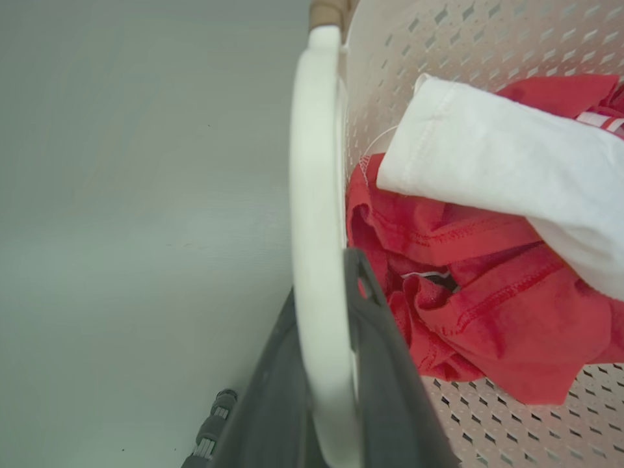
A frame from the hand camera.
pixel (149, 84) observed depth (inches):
13.7
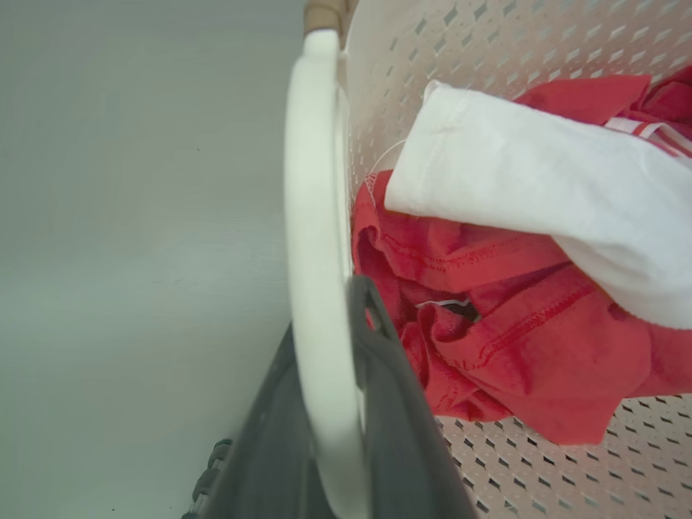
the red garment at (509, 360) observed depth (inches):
6.3
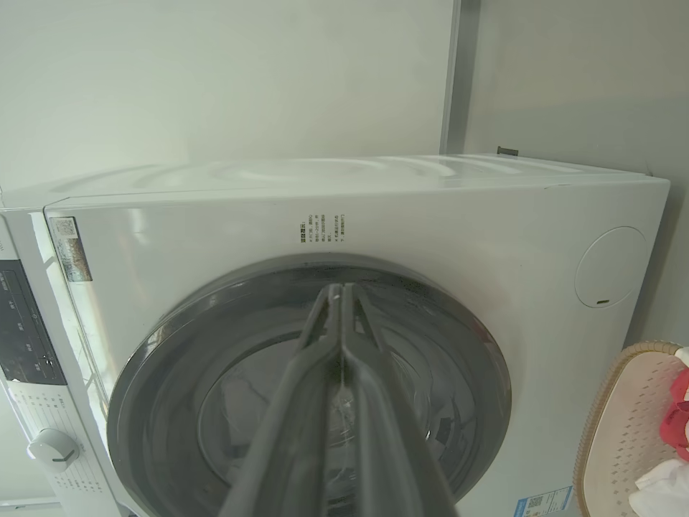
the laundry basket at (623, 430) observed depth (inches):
16.2
